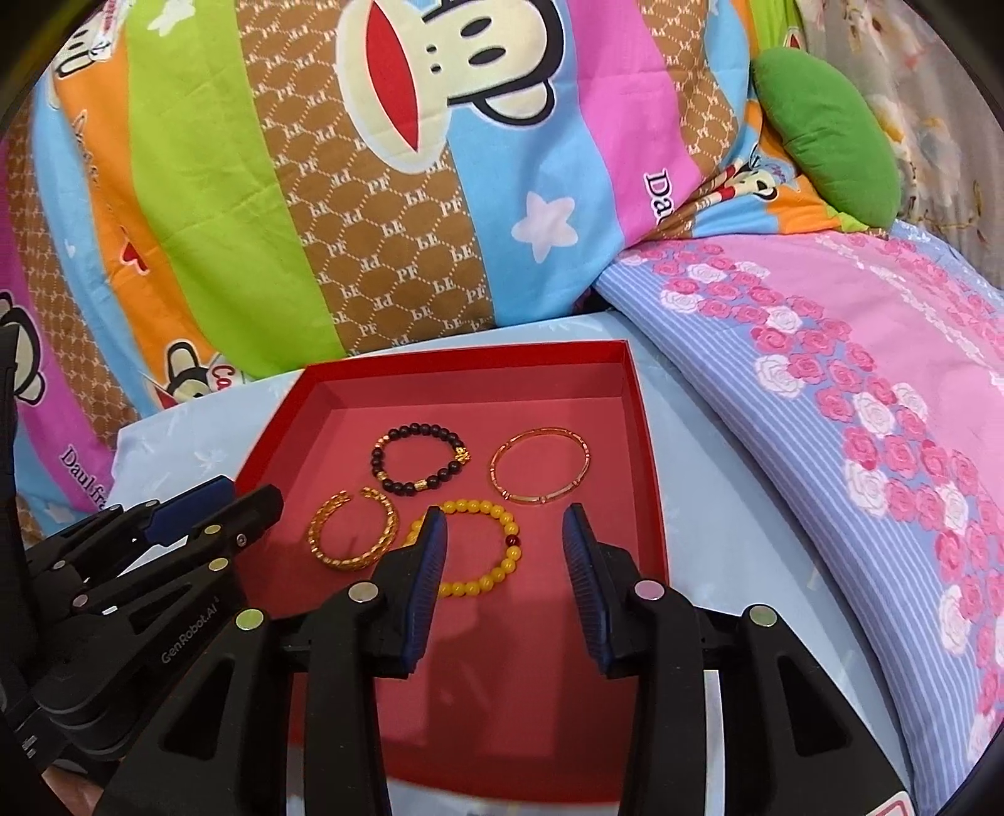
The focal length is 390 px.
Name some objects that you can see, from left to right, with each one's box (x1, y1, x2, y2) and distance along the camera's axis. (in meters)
1. red box: [238, 341, 668, 803]; 0.143 m
2. gold twisted bangle: [306, 487, 399, 571]; 0.202 m
3. black bead bracelet: [371, 422, 470, 496]; 0.239 m
4. yellow bead bracelet: [403, 499, 522, 598]; 0.183 m

